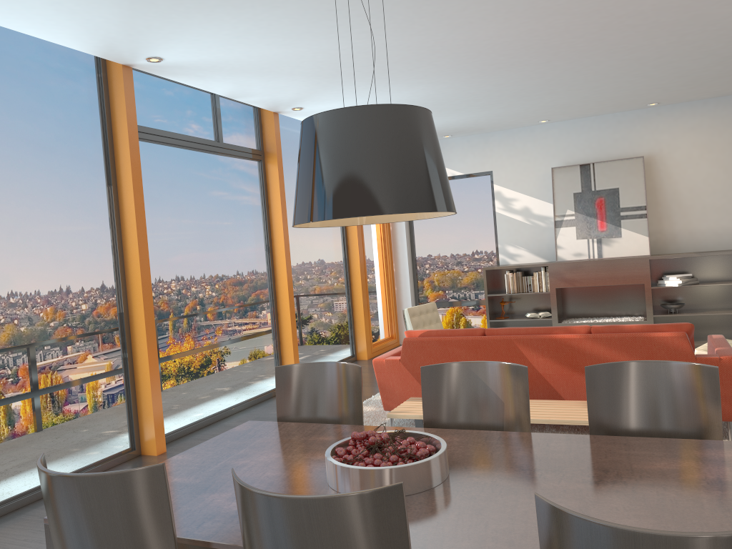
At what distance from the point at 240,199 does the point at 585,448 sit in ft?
16.7

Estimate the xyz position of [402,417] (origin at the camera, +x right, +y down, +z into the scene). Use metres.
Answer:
(0.26, 1.03, 4.41)

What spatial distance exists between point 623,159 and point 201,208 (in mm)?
5739

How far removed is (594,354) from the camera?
443 centimetres

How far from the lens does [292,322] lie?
7150 millimetres

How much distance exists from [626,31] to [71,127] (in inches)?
177

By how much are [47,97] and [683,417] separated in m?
4.54

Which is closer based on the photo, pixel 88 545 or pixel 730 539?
pixel 730 539

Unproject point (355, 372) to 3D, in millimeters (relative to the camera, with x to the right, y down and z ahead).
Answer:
(-49, 492, 3022)

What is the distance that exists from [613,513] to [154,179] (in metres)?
4.80

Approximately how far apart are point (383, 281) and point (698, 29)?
5.65m

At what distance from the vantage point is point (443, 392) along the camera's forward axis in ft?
9.37

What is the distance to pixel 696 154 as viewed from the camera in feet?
27.5

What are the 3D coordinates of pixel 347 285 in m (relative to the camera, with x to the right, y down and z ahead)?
(-0.27, 0.23, 8.90)

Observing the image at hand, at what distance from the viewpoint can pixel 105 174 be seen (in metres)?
5.06

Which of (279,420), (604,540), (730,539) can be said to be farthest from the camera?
(279,420)

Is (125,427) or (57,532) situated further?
(125,427)

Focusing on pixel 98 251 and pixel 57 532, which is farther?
pixel 98 251

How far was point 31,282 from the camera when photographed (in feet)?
14.4

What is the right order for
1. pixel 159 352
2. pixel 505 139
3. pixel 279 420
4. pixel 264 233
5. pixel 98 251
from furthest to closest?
pixel 505 139 > pixel 264 233 > pixel 159 352 > pixel 98 251 > pixel 279 420

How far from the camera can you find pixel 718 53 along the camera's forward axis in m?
6.15

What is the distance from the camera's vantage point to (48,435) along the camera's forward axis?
4.45 metres

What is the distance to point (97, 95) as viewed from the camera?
5043 mm
